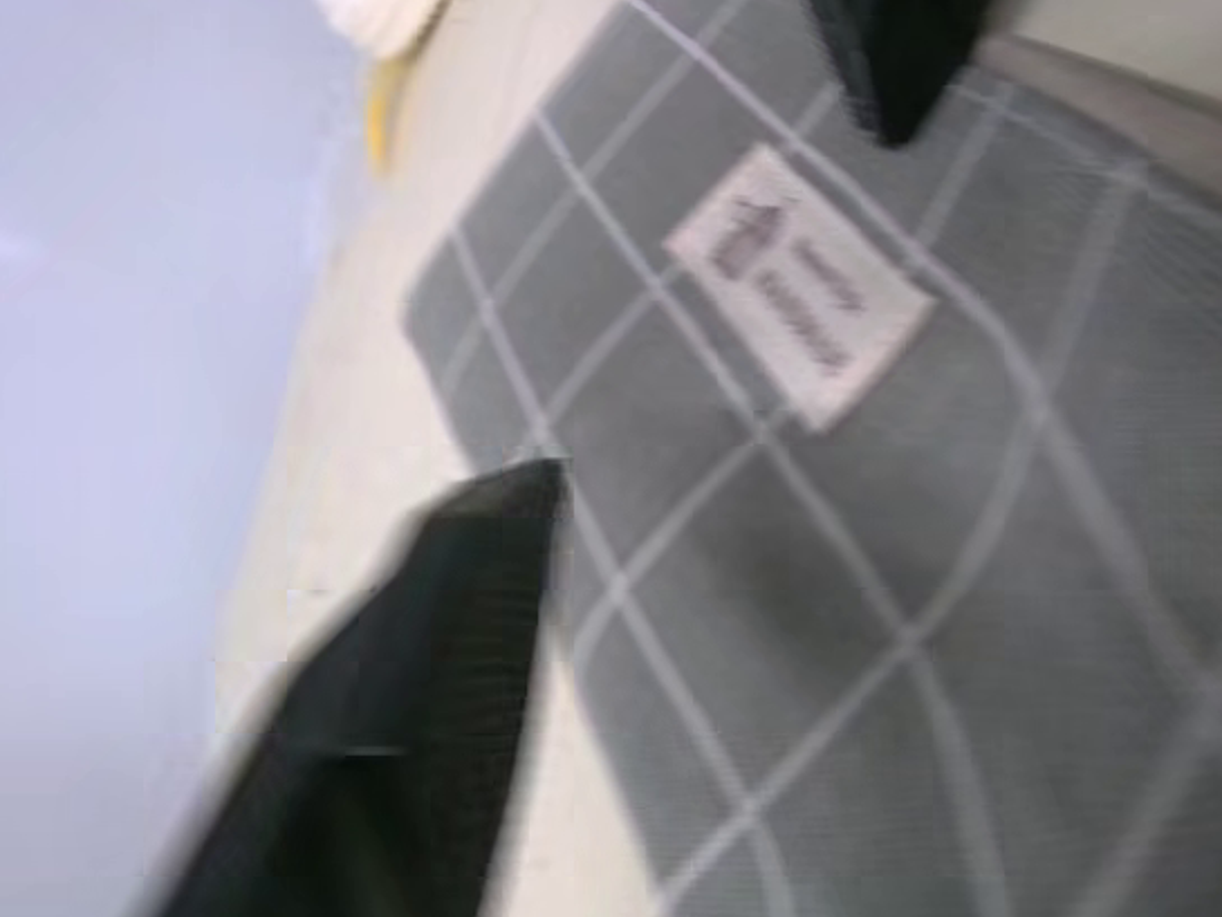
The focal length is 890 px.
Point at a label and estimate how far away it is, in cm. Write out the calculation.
Position in the image: (803, 285)
Edges: (743, 339), (850, 225)
Size in the image = √((850 − 743)² + (339 − 225)²) = 156 px
Real size ≈ 2.4 cm
Distance from the camera = focal length × real size / size in the image = 890 × 2.4 / 156 = 13.7 cm
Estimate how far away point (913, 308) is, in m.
0.117
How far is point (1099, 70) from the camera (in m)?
0.105
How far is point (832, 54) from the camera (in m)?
0.128
